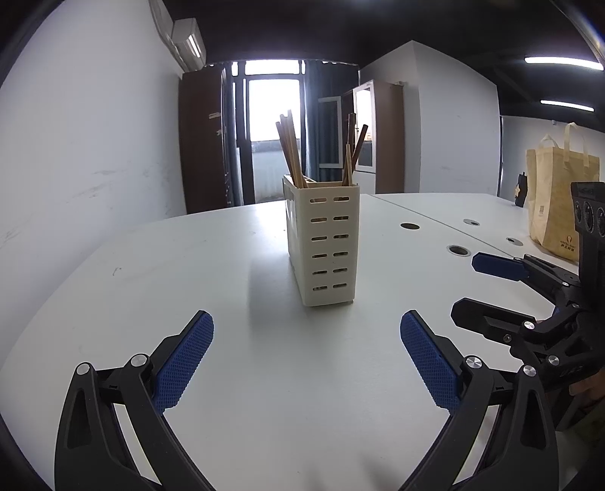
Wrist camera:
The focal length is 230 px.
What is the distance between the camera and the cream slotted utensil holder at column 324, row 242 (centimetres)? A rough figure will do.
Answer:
Approximately 26 cm.
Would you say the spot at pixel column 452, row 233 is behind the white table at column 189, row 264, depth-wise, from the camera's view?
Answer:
yep
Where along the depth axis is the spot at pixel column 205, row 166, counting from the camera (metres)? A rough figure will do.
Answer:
Estimated at 1.91 m.
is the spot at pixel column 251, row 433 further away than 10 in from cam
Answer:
nope
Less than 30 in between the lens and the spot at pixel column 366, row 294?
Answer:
yep
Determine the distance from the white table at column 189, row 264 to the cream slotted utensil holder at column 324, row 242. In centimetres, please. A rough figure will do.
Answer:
Around 31 cm.
